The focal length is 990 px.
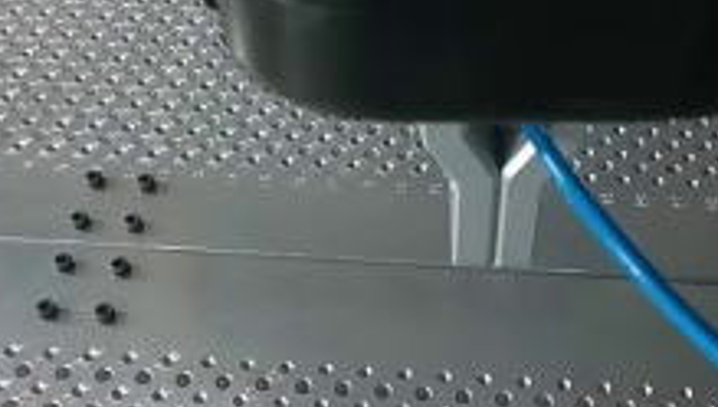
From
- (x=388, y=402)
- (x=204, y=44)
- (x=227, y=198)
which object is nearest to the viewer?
(x=388, y=402)

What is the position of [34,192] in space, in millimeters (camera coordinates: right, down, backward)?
(-186, -7, -584)

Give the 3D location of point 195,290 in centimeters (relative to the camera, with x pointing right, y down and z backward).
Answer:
(-8.7, 4.6, -53.6)

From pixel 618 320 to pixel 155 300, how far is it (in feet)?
0.799

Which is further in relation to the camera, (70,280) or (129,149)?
(129,149)

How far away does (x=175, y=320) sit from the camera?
52.5 cm

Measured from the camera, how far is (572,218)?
561mm

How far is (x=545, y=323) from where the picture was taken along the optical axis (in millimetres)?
516

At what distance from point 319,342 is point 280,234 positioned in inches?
2.95

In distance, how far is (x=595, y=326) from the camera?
513mm

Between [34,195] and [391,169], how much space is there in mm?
205

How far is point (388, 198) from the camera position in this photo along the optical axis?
57.3 centimetres

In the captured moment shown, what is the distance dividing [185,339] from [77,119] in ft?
0.592

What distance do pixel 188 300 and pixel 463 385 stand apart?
6.00 inches

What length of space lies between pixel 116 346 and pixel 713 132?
0.368m

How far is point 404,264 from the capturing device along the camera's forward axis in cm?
54.3

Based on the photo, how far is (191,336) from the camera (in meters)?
0.518

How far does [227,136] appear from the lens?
0.608 metres

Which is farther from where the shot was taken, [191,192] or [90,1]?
[90,1]

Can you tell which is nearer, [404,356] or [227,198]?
[404,356]

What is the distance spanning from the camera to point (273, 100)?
24.74 inches

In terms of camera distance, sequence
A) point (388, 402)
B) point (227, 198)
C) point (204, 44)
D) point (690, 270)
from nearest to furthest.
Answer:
point (388, 402) → point (690, 270) → point (227, 198) → point (204, 44)

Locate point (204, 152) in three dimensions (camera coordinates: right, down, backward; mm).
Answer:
(-92, -30, -601)
